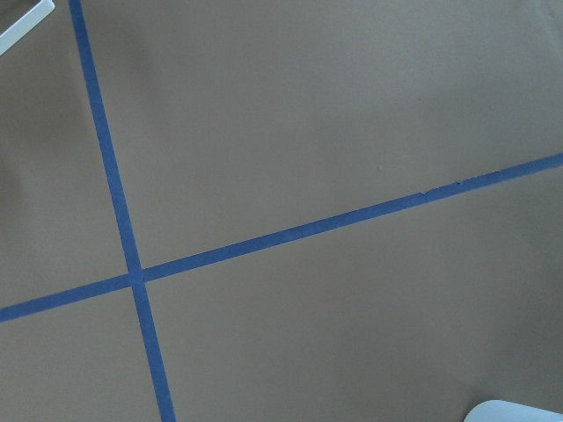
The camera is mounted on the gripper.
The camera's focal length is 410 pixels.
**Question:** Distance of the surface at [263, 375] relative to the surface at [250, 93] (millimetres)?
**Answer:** 223

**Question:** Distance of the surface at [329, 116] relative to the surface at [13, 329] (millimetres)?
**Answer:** 291

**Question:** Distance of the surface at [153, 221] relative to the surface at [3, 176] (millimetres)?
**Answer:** 121

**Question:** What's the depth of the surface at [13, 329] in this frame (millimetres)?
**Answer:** 298

